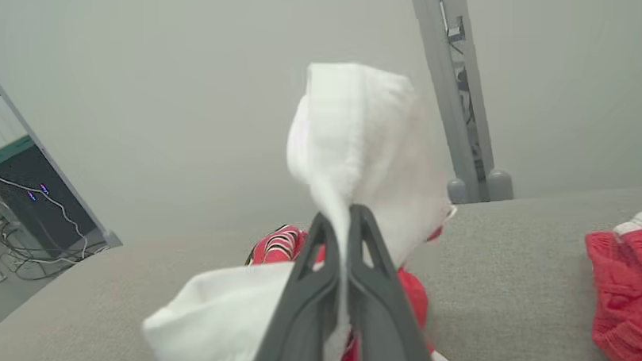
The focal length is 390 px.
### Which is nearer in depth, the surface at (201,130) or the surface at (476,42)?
surface at (476,42)

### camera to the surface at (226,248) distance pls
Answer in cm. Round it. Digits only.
50

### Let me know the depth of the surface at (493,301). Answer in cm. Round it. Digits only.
28

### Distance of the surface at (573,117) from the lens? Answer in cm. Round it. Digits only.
57

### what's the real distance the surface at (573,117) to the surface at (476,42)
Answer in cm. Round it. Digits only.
19

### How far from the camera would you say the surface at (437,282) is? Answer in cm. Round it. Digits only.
31

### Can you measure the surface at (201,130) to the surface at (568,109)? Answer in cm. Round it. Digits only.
66

